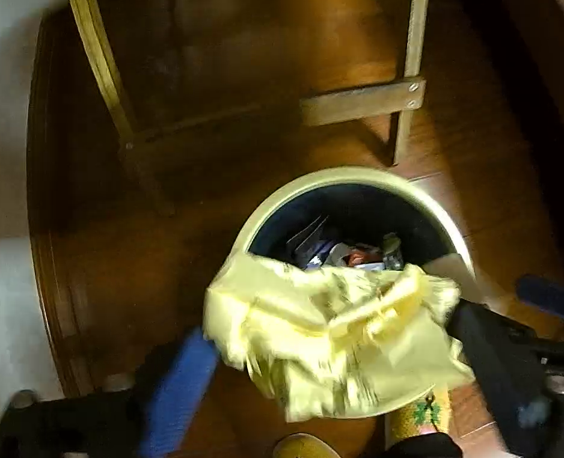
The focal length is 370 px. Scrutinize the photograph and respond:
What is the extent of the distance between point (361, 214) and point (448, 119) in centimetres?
31.3

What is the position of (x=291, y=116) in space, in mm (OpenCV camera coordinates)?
(10, -144, 463)

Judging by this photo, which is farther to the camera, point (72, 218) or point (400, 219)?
point (72, 218)

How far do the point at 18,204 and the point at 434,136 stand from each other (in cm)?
71.6

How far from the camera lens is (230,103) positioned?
2.031 feet

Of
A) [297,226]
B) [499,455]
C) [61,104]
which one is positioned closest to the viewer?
[297,226]

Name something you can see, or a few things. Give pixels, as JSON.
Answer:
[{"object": "crumpled yellow paper", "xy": [337, 335]}]

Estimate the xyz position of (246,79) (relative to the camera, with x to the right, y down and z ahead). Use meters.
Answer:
(-0.070, -0.265, 0.625)

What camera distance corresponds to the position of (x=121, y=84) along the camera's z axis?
399 mm

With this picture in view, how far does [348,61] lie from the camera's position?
0.628 m

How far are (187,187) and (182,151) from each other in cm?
12.8

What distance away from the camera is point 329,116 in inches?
18.62

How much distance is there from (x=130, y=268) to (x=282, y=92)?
15.53 inches

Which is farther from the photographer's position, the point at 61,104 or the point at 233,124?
the point at 61,104

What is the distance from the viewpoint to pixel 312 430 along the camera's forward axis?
54.2 cm

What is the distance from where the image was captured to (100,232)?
22.99 inches

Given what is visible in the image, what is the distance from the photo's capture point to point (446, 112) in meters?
0.605

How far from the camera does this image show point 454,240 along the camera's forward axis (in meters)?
0.344
